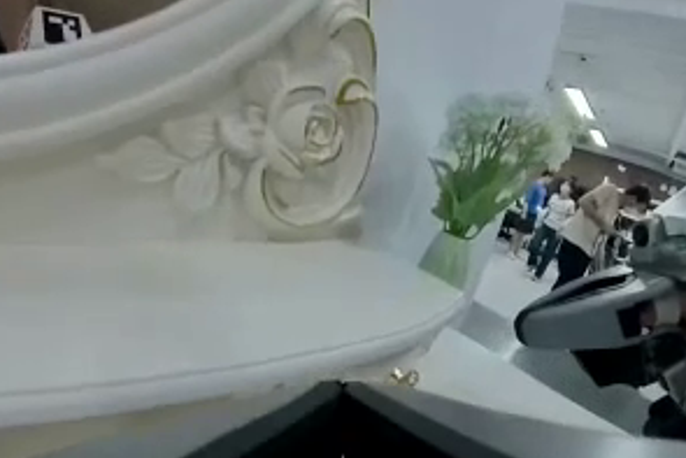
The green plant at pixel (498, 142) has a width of 13.4 cm.
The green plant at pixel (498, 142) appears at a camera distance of 32.1 cm.
